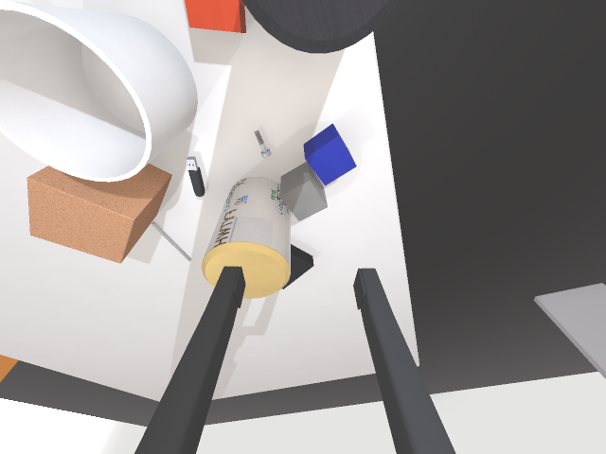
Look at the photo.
Could you estimate how far the cube at column 329, row 155 is from the camera? Use centimeters. Answer: 20.2 centimetres.
quick q: point column 406, row 61 farther from cam than the bolt at column 264, row 150? Answer: Yes.
camera to the can at column 252, row 237 distance pls
Use centimeters. Answer: 17.4 centimetres.
Would you say point column 65, row 156 or the plug at column 195, row 176 is farther from the camera? Answer: The plug at column 195, row 176.
Estimate the distance between the camera and the box at column 95, row 210. Use centimeters. Answer: 17.8 centimetres.
Is the separation between the mug at column 85, row 95 and the camera under 9.4 centimetres? Answer: No.
Estimate depth: the block at column 302, row 192. Use centimeters. Answer: 21.8 centimetres.
Depth of point column 443, row 325 from the viewer? Use centimeters. Answer: 193.9 centimetres.
